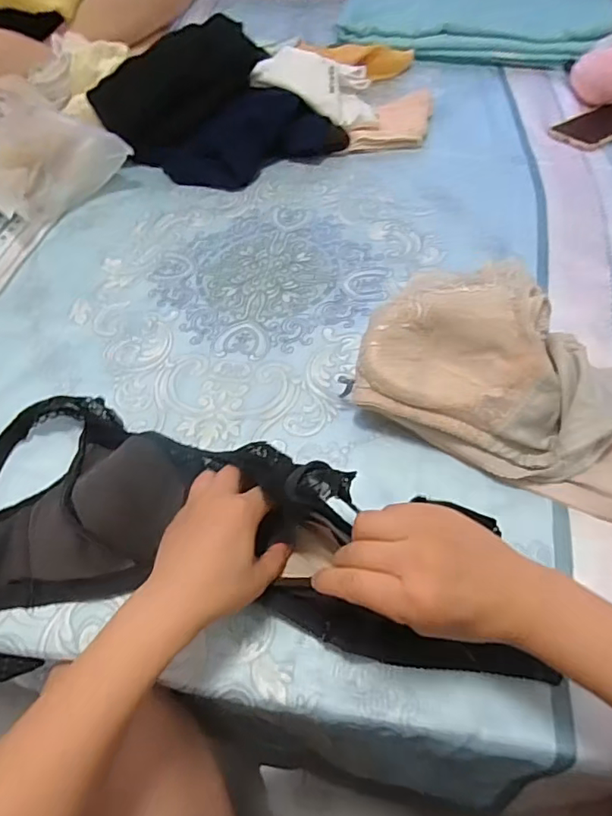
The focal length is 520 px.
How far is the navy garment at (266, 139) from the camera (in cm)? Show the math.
Opposite edges: (170, 178), (327, 118)
Physical size ≈ 24.6 cm
Size in pixels = √((327 - 170)² + (178 - 118)²) = 168 px
Depth = focal length × physical size / size in pixels = 520 × 24.6 / 168 = 76.1 cm
